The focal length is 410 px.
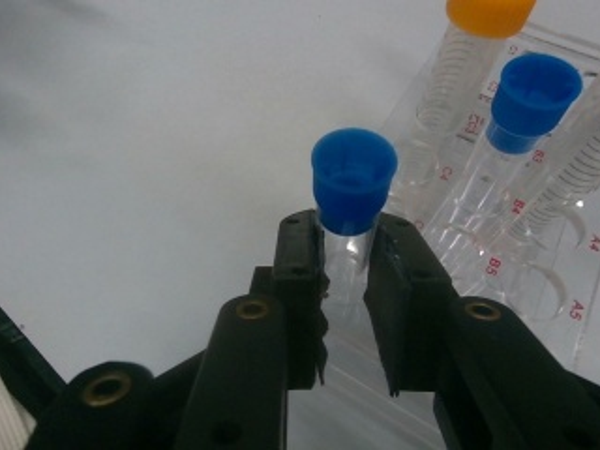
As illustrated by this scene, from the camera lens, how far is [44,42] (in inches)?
10.75

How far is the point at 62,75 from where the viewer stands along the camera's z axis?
257mm

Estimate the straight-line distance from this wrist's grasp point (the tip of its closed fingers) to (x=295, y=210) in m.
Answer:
0.098

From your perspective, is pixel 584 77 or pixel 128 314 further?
pixel 584 77

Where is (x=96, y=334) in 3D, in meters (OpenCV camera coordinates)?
(-0.089, 0.048, 0.179)

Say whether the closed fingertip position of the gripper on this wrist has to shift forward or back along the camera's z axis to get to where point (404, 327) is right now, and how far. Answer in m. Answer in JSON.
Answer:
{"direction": "back", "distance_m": 0.037}

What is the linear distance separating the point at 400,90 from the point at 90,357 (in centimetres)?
21.9

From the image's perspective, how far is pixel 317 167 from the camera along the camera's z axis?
66 mm

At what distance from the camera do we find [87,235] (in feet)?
0.665

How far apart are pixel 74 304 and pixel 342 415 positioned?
128 mm

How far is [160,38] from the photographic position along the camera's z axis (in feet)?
0.901

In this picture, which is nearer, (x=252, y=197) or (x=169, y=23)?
(x=252, y=197)

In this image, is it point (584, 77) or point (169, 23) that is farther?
point (169, 23)

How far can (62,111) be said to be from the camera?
243mm

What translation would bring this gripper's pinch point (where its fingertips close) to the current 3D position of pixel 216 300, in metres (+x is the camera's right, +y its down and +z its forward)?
(-0.048, 0.028, 0.074)

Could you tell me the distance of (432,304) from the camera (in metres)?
0.074

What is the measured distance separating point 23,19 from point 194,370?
32.6cm

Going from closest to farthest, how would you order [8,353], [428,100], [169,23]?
[428,100] < [8,353] < [169,23]

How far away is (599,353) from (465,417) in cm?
15.3

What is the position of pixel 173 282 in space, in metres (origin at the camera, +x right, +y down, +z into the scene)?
(-0.059, 0.027, 0.191)

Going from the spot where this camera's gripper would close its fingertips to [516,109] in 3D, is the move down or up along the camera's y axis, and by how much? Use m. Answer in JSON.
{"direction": "up", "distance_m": 0.032}

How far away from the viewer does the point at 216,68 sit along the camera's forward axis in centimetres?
26.0

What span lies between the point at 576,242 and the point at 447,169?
0.362ft

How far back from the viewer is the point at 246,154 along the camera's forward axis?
0.226 meters

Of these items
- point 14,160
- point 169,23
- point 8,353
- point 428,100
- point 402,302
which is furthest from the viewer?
point 169,23

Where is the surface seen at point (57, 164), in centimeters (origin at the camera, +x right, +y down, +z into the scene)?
(-13.4, -3.4, 22.4)

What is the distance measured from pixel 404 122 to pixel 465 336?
0.193 metres
